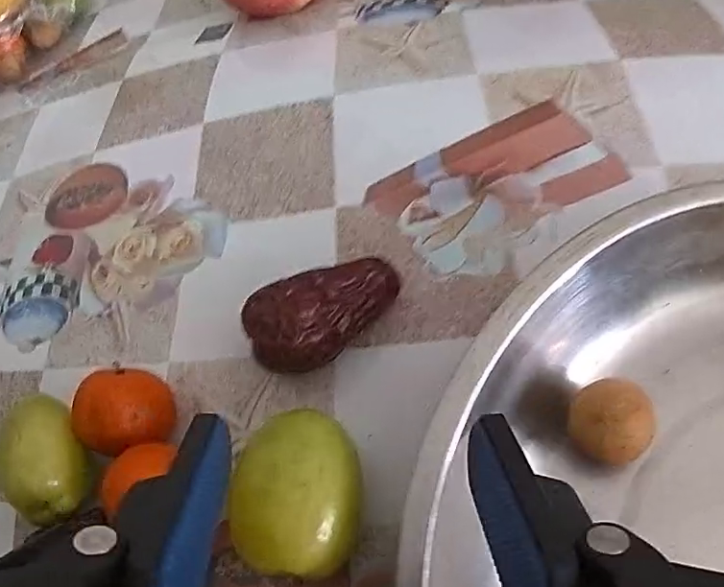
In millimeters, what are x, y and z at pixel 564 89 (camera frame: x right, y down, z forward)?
(89, -88, 235)

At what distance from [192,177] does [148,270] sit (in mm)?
50

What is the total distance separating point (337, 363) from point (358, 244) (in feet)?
0.161

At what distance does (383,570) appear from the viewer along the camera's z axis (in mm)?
166

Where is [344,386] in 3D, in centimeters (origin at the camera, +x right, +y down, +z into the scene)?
(-0.6, 3.2, 20.1)

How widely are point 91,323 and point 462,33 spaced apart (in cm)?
22.4

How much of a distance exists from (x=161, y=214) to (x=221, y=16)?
0.545 ft

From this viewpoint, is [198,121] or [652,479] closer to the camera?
[652,479]

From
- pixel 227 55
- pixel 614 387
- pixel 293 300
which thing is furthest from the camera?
pixel 227 55

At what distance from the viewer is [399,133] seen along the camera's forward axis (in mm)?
244

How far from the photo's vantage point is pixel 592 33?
251mm

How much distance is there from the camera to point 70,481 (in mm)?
174

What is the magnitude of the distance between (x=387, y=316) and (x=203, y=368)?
72 mm

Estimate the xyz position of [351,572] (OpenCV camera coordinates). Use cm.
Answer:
(-0.3, 8.6, 16.8)

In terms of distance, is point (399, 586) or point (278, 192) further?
point (278, 192)

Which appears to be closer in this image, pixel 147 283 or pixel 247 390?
pixel 247 390

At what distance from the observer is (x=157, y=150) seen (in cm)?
27.7

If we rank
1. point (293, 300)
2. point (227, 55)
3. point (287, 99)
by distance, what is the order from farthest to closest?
point (227, 55), point (287, 99), point (293, 300)

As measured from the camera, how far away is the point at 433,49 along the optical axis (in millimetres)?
268

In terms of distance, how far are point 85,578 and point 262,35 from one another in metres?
0.308

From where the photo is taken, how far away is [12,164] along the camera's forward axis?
0.307 metres

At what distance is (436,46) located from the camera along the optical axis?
26.9 cm

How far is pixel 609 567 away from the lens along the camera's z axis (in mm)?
69
